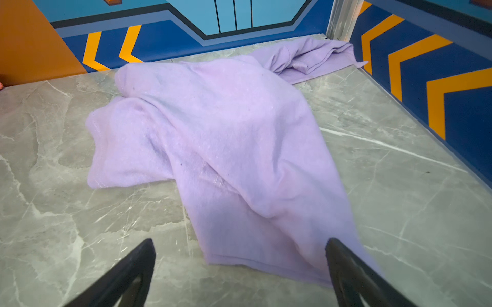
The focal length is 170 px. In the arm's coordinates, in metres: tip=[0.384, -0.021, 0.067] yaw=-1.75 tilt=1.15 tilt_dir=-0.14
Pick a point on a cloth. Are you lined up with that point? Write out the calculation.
Cloth: pixel (212, 125)
Going straight down, the gripper lands at: (245, 263)
Offset right in the picture ~ -0.026 m
Offset up in the picture ~ 0.102 m
Picture right, in the arm's axes = (cos(yaw), sin(yaw)) = (cos(-1.75), sin(-1.75)) = (-0.178, -0.984)
Picture up, in the arm's axes = (-sin(yaw), cos(yaw)) = (0.984, -0.178)
Move = offset right * picture right + offset up * picture up = -0.026 * (-0.178, -0.984) + 0.102 * (0.984, -0.178) = (0.105, 0.007) m
New position = tip + move = (0.384, -0.021) + (0.105, 0.007) = (0.489, -0.014) m
Distance to move = sqrt(0.105**2 + 0.007**2) = 0.105 m
Lined up (within 0.02 m)? 0.105 >= 0.02, so no
